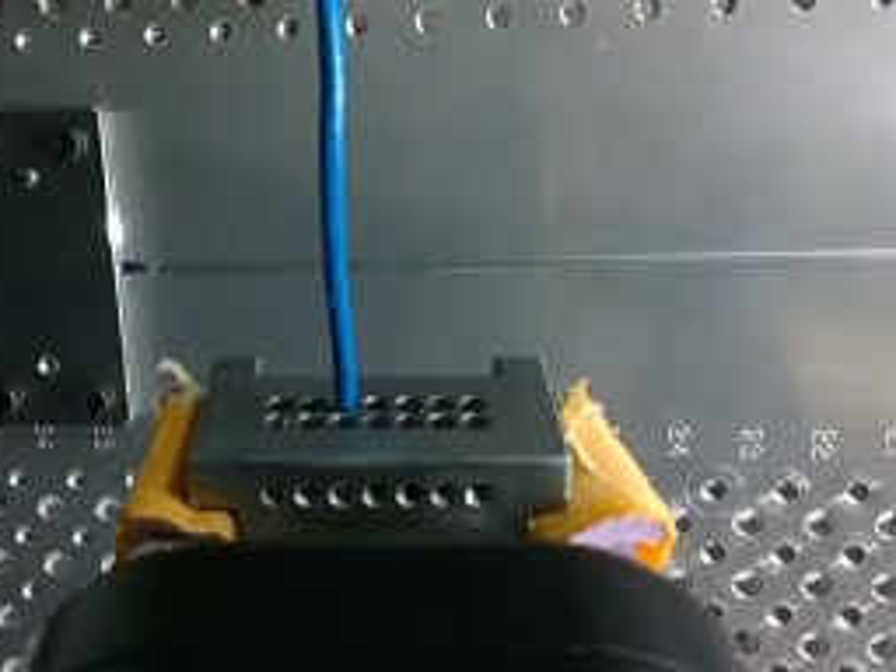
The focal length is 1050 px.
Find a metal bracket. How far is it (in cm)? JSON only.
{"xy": [36, 285], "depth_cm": 32.8}
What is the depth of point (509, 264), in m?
0.309
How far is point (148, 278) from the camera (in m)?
0.326
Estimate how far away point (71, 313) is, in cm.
32.8
